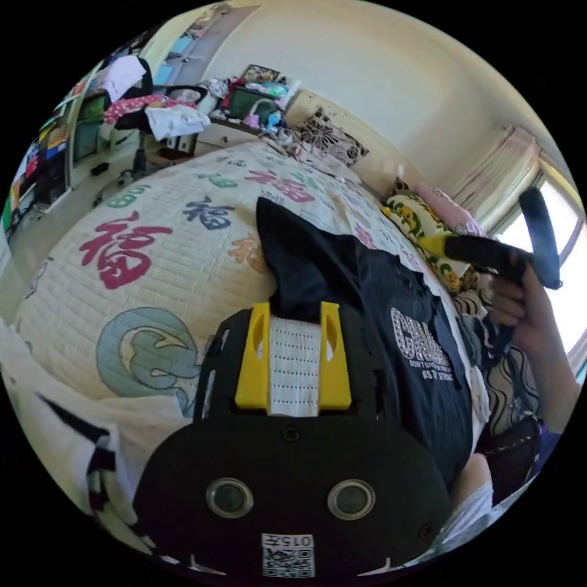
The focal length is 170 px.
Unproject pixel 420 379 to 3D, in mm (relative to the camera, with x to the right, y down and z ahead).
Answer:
(239, 153, 254)

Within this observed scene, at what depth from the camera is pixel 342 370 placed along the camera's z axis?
7.2cm

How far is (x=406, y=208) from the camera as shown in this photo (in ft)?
3.661

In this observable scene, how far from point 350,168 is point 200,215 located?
1.848 m

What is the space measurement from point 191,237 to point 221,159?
0.453 metres

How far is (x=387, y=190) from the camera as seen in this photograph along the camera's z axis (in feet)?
5.051

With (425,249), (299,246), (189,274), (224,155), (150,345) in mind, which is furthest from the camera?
(425,249)

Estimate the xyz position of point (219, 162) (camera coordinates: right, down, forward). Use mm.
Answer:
(-238, -425, 401)

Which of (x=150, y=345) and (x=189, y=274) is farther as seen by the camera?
(x=189, y=274)

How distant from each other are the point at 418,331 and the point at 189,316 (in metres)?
0.454

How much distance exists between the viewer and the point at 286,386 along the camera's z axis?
15.5 centimetres

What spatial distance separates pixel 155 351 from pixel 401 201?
1.712 m

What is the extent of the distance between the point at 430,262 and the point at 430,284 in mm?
512

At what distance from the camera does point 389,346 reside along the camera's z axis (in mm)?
262

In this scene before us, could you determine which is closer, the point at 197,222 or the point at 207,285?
the point at 207,285

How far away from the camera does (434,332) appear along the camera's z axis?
37.5 centimetres

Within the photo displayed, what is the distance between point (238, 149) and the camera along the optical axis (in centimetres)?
56.4

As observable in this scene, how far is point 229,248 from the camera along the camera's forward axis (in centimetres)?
22.0

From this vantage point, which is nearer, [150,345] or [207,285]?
[150,345]

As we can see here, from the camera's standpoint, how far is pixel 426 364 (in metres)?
0.291

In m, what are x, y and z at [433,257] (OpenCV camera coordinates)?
(1.032, -0.314, 1.021)

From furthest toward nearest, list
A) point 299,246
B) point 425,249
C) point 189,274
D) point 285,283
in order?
point 425,249, point 299,246, point 285,283, point 189,274

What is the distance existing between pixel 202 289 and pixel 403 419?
13.06 inches
